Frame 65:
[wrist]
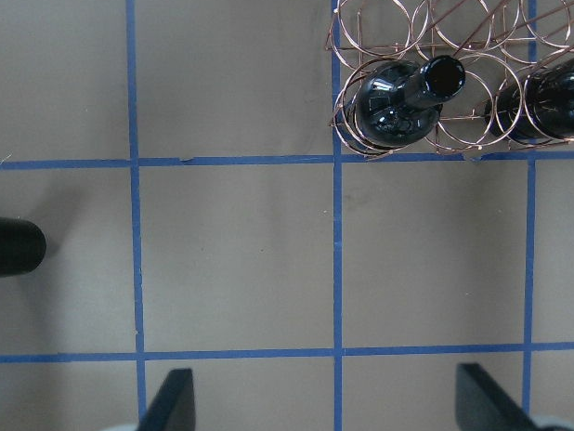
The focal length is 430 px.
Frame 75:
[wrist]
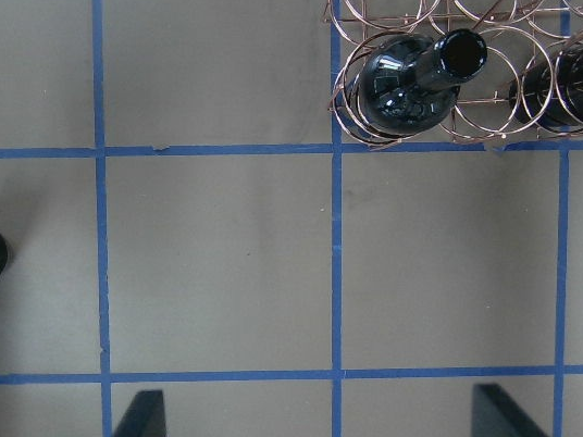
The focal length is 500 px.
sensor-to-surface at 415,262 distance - 535 mm.
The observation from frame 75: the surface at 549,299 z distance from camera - 542 mm.
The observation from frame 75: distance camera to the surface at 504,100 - 520 mm.
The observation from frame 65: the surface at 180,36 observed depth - 510 mm.
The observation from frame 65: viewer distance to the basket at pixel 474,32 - 506 mm.
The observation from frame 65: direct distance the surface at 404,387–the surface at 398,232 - 197 mm.
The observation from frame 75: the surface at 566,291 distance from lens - 542 mm.
